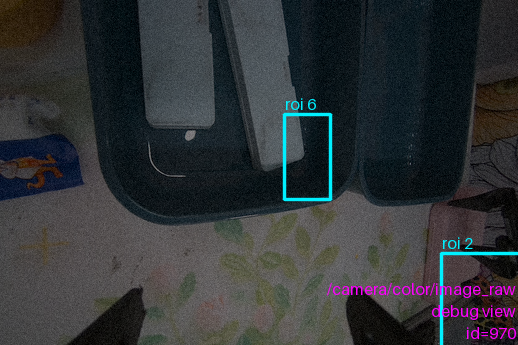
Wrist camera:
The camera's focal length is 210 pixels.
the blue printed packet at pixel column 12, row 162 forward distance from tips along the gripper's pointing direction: 85 mm
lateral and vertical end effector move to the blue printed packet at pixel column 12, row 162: 177 mm to the left, 28 mm up
